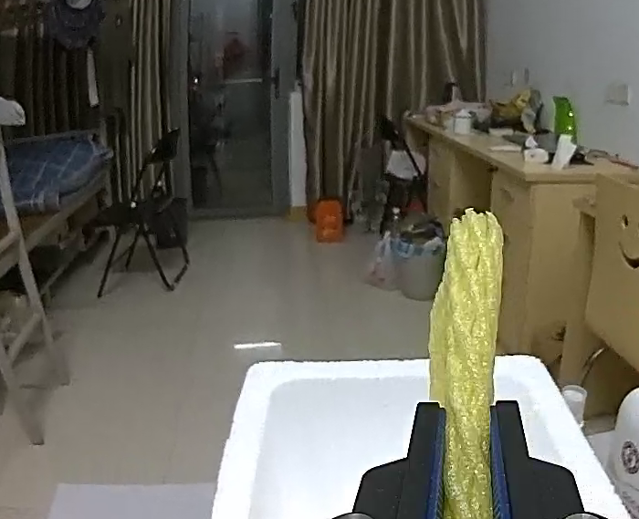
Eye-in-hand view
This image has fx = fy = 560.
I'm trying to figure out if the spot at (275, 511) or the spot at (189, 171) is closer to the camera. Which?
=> the spot at (275, 511)
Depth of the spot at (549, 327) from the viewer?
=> approx. 184 centimeters
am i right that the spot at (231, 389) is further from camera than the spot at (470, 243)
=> yep
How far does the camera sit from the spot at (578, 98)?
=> approx. 235 centimeters
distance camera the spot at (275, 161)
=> approx. 384 centimeters
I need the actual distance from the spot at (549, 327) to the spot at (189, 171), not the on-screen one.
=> approx. 279 centimeters
